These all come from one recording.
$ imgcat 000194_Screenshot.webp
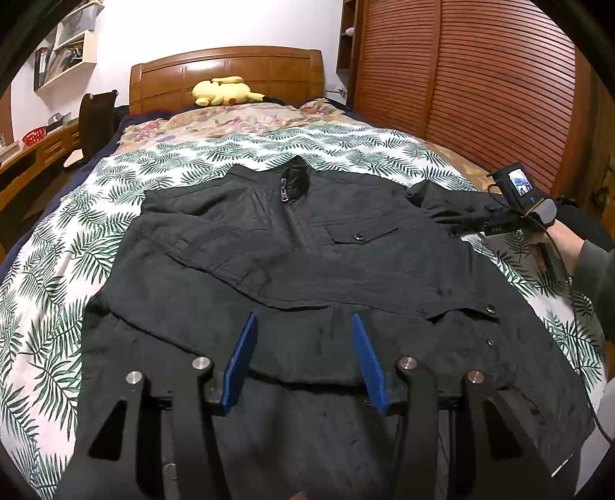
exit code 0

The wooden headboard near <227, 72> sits 1.250 m from the camera.
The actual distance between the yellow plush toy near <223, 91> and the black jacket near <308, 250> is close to 1.426 m.
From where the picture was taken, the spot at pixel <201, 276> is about 0.231 m away.
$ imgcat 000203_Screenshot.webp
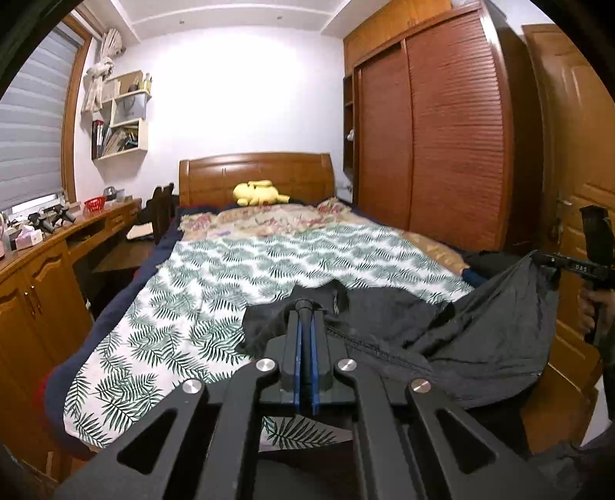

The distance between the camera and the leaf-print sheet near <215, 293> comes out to 0.729 m.
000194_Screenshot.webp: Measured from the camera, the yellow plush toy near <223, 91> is 1.183 m away.
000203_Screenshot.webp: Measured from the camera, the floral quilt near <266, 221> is 1.709 m away.
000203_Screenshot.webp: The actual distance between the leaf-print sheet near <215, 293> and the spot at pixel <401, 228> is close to 1.263 m.
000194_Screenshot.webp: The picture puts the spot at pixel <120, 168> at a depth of 0.558 m.
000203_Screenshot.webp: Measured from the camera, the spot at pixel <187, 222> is 1.604 m away.
